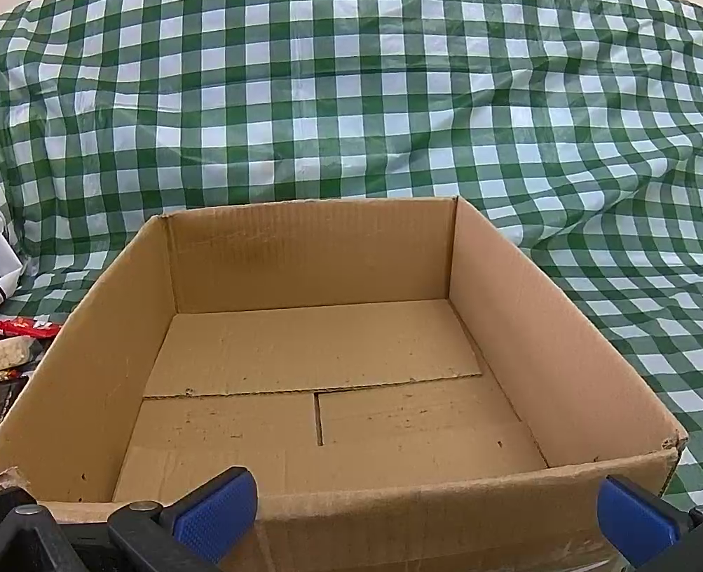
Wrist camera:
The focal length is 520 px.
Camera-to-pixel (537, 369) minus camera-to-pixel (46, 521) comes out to 9.1 inches.
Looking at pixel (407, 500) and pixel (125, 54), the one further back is pixel (125, 54).
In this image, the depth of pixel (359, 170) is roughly 27.3 inches.
